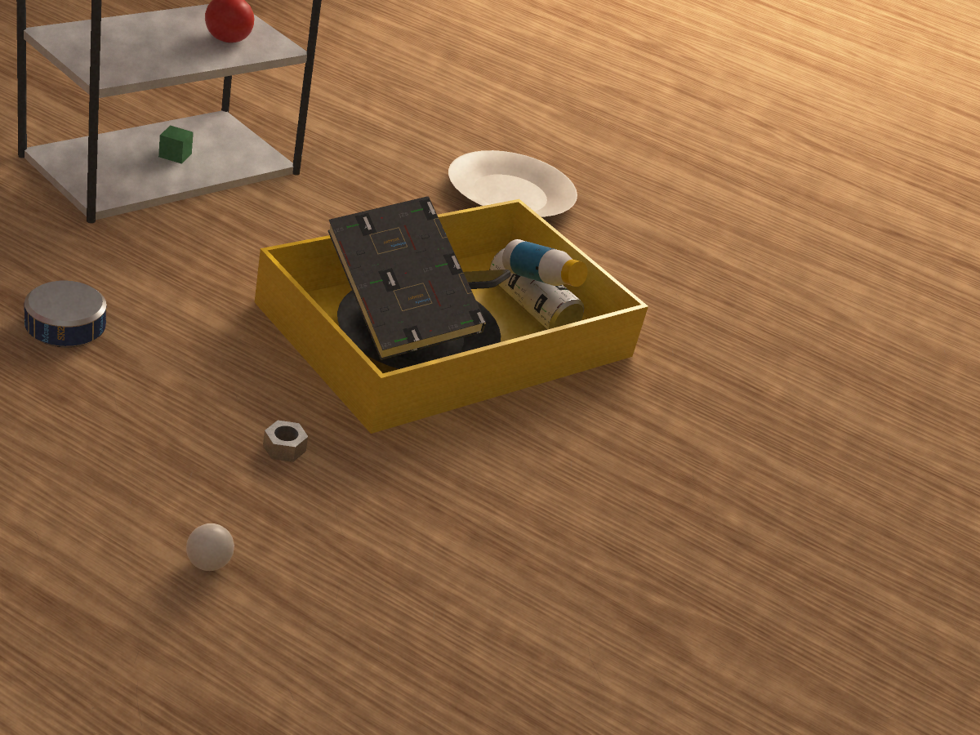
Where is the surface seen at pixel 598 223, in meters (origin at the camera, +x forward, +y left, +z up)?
(1.903, -0.153, 0.204)

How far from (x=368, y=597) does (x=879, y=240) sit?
1130 mm

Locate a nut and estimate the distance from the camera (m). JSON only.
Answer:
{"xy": [285, 441], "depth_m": 1.363}

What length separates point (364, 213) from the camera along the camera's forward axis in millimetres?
1534

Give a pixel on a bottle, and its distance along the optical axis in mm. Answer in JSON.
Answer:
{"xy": [543, 264], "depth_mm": 1579}

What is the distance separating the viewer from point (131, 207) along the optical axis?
1.686 m

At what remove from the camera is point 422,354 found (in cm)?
155.3

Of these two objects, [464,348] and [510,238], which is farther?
[510,238]

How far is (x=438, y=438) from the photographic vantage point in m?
1.447

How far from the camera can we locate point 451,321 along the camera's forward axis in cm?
148.2

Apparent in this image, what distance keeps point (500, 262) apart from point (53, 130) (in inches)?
25.39

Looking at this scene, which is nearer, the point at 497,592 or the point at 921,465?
the point at 497,592

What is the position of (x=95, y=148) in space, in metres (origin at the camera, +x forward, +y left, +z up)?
(1.594, 0.467, 0.260)

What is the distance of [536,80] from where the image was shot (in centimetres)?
226.2

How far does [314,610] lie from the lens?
1215mm

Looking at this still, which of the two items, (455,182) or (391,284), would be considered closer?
(391,284)

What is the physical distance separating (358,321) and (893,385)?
0.686m

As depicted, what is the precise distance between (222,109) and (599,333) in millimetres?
704

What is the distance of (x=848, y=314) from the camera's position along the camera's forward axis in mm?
1833
